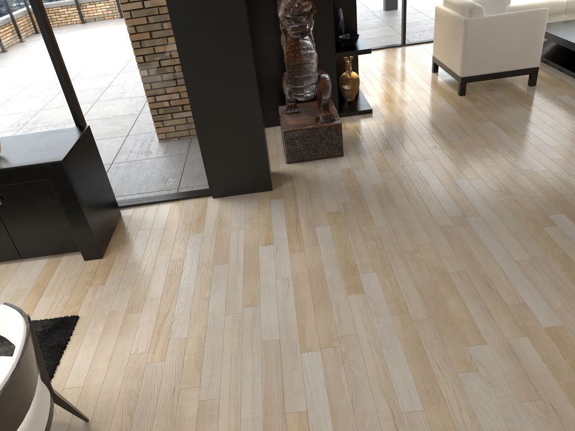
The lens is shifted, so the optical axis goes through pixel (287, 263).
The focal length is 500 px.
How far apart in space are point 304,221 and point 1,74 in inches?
92.3

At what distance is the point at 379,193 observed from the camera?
3.75 meters

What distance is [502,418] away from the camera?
2064 millimetres

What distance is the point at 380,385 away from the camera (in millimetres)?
2275

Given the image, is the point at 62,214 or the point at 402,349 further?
the point at 62,214

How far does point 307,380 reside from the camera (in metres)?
2.35

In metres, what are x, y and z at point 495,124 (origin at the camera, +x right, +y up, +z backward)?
(1.90, 1.26, -4.53)

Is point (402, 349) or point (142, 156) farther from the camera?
point (142, 156)

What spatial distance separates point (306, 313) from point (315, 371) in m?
0.42

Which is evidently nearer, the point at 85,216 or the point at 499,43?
the point at 85,216

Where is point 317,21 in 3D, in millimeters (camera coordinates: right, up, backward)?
(279, 2251, -4609)

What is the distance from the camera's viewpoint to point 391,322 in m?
2.61

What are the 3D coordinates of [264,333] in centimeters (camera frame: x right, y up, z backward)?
(-12, -38, -265)

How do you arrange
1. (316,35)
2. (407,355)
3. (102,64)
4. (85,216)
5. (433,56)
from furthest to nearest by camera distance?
(433,56) → (316,35) → (102,64) → (85,216) → (407,355)

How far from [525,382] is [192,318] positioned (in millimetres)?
1728

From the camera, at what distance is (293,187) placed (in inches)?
157

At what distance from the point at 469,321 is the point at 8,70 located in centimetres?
343

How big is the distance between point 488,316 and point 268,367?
116cm

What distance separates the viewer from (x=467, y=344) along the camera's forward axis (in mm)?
2417

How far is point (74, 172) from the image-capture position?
317 cm

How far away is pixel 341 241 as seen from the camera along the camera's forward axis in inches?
129

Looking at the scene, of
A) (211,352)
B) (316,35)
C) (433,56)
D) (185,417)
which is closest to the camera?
(185,417)

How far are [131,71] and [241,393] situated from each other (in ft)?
8.03
